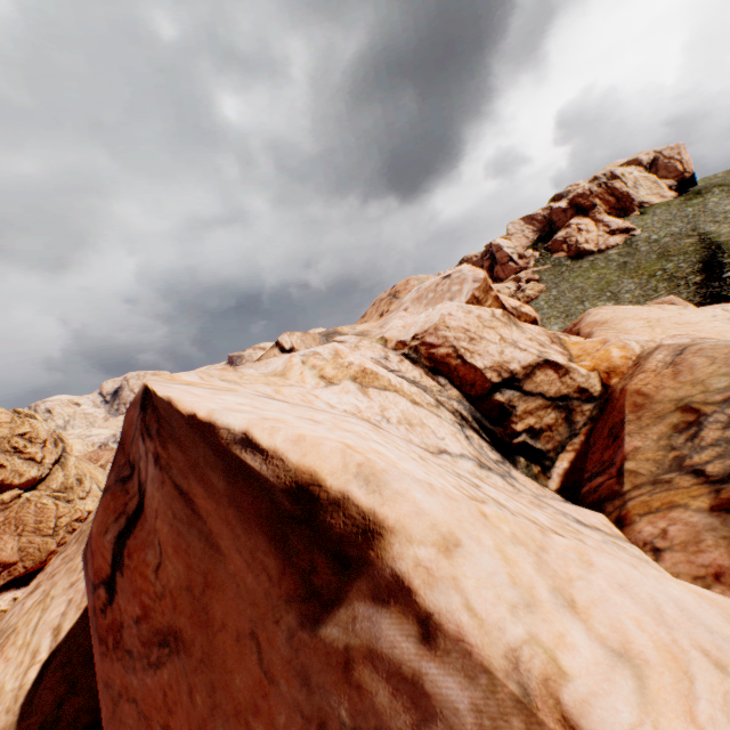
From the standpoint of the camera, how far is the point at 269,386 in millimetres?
8469

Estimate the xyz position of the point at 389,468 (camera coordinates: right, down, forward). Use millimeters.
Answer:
(234, 985, 3484)

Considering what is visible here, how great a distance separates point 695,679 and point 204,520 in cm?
426

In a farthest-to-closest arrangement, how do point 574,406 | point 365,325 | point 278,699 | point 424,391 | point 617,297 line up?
point 617,297 > point 365,325 > point 574,406 > point 424,391 > point 278,699

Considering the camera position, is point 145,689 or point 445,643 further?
point 145,689

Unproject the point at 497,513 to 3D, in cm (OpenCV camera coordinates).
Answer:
(140, 157, 384)

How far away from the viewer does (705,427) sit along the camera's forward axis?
10336 millimetres

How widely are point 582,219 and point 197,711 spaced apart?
9302 cm

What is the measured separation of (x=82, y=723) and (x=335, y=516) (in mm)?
9132

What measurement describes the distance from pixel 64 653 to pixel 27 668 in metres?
0.96

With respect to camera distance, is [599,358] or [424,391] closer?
[424,391]

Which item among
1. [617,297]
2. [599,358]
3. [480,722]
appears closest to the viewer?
[480,722]

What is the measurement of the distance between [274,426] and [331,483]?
864 mm

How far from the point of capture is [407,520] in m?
2.99

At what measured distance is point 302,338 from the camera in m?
21.0

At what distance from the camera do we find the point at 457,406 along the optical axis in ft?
49.4

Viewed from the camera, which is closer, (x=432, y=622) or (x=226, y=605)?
(x=432, y=622)

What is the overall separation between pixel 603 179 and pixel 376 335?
82529 millimetres

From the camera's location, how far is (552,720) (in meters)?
2.25

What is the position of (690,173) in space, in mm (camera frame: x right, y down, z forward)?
(68308, -40076, 76562)

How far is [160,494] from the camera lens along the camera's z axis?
175 inches

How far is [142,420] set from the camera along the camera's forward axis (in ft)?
16.7

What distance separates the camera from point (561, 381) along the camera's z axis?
15.5 metres
